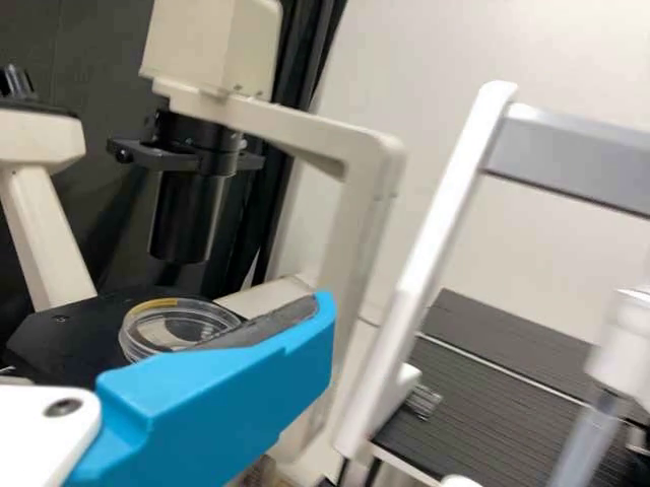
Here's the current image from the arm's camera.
### Camera distance of the surface at (113, 129) (mm)? A rough figure will do.
794 mm

### Please tell me the depth of the surface at (588, 320) as seen from the camera. Measure in mm. A rough figure will do.
835 mm

### In this photo, does the surface at (168, 162) lie less than 100 mm from the point the shot was taken from?
no

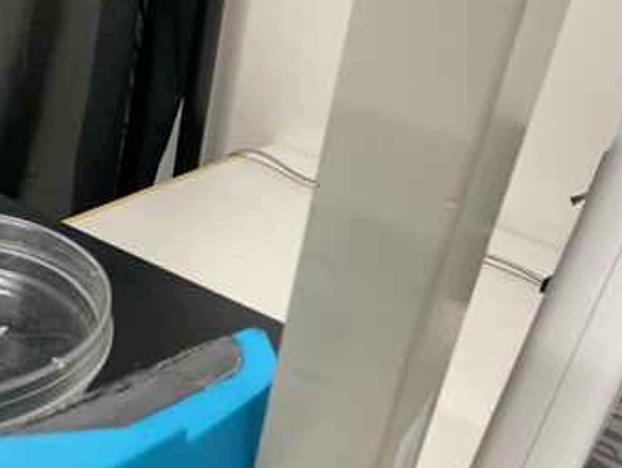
### Camera distance of the surface at (23, 48) (mm)? A rough figure will do.
871 mm

### Please tell me the depth of the surface at (363, 142) as seen from the camera. Measure in mm. A rough figure will do.
118 mm

### In this photo, does the surface at (172, 83) lie less than 2000 mm from the point the shot was taken from?
yes

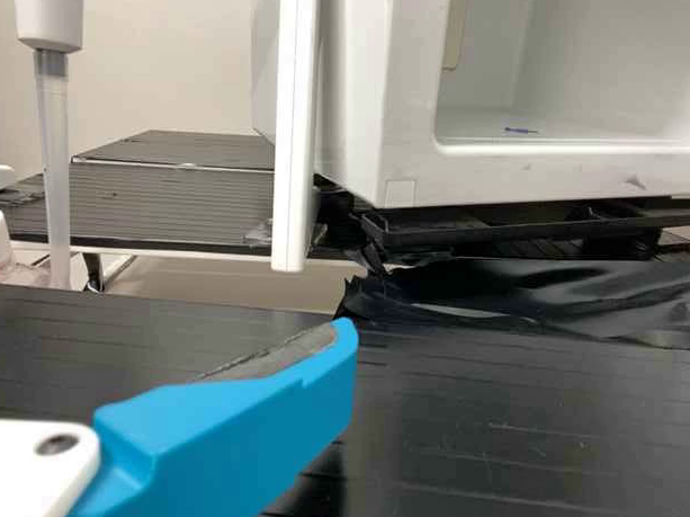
### Camera distance of the surface at (29, 130) (mm)? A rough figure will do.
936 mm

### Please tell me the depth of the surface at (213, 14) as seen from the camera. Measure in mm. A rough figure will do.
859 mm

### In this photo, does the surface at (190, 60) lie less than 470 mm from the point the shot was taken from?
no

